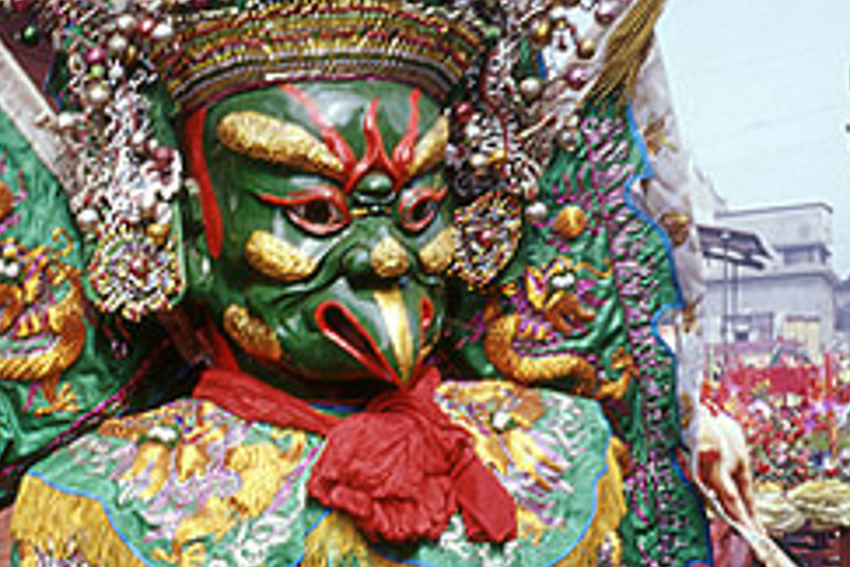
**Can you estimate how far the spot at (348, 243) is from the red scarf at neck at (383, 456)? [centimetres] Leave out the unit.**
24.9

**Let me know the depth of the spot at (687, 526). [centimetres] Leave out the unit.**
196.2

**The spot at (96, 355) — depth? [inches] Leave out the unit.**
69.7

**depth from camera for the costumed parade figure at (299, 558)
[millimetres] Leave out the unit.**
1592

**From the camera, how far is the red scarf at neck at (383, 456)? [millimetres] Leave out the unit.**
1555

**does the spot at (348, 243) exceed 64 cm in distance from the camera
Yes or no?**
Yes

